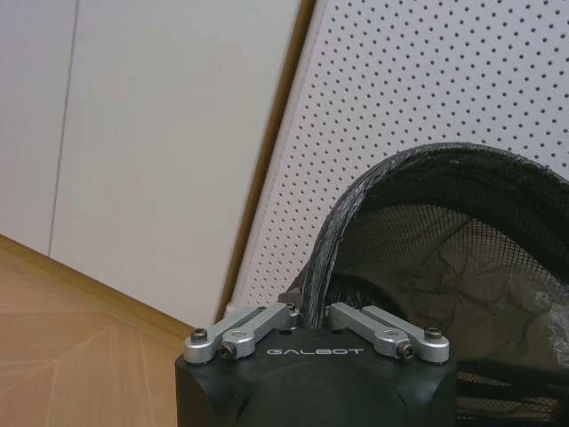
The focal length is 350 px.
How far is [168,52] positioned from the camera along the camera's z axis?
601 millimetres

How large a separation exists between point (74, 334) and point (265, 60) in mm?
614

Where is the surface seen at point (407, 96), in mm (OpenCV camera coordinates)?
(178, -179, 514)

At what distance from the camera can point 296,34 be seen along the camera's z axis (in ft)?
1.80

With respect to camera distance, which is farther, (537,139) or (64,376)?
(64,376)

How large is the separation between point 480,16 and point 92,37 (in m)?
0.65

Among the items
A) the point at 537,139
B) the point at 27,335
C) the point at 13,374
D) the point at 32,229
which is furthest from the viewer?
the point at 32,229

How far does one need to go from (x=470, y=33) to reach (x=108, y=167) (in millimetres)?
653

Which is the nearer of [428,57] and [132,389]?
[428,57]

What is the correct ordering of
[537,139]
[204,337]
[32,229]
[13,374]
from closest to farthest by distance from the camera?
[204,337]
[537,139]
[13,374]
[32,229]

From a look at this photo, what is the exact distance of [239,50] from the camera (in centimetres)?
56.3

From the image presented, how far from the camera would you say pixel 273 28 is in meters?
0.54

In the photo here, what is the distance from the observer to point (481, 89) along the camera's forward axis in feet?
1.58

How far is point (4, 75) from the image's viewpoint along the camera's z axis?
712 mm

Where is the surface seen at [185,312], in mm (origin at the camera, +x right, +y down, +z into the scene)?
(-198, 186, 687)

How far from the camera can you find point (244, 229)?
2.094ft

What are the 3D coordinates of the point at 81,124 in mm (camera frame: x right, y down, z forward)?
(-403, -184, 683)

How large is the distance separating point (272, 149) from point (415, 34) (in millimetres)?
278

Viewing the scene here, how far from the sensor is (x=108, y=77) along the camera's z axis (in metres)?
0.65

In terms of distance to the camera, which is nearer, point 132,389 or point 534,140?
point 534,140

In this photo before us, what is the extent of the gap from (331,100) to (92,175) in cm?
49.1

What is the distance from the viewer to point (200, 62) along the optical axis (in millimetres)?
586

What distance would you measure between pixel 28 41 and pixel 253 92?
49.2cm
